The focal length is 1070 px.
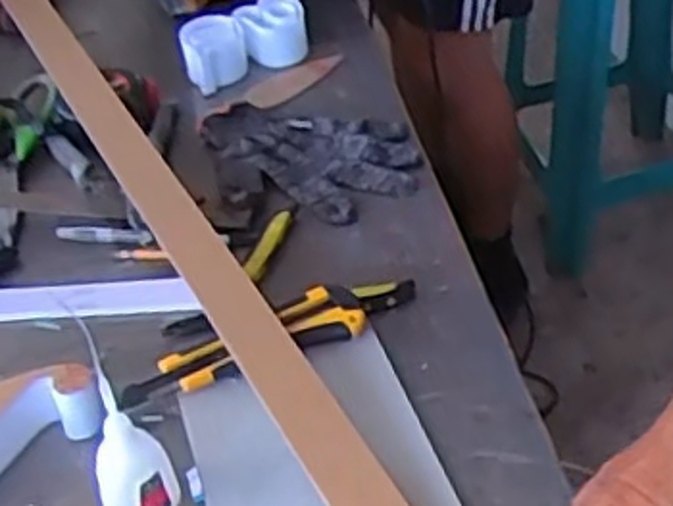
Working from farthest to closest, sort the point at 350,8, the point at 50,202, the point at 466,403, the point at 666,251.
the point at 666,251
the point at 350,8
the point at 50,202
the point at 466,403

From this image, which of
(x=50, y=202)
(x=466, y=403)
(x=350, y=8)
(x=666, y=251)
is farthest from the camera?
(x=666, y=251)

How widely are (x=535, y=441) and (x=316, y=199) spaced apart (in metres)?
0.29

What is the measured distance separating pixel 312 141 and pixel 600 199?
1.07m

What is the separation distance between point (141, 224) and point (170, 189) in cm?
5.9

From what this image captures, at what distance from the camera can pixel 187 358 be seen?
0.70 m

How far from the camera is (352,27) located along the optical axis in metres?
1.15

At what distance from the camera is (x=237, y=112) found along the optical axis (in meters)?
0.94

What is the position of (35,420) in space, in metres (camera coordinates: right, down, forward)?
(-0.187, 0.104, 0.671)

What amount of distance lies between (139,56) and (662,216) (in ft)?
3.52

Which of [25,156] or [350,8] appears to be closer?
[25,156]

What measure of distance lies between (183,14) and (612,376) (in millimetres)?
932

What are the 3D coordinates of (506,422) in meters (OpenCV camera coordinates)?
(0.106, 0.106, 0.662)

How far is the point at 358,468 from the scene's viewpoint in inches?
24.34

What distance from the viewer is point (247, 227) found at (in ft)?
2.72

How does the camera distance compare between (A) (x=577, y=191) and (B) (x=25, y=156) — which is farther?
(A) (x=577, y=191)

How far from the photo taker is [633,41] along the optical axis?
1988mm

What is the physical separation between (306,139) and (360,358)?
0.27m

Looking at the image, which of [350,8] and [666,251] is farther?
[666,251]

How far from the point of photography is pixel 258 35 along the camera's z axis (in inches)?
40.44

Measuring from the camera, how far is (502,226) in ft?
5.84

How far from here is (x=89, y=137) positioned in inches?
36.13

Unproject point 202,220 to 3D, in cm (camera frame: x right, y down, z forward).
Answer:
(-10.2, -2.5, 82.7)
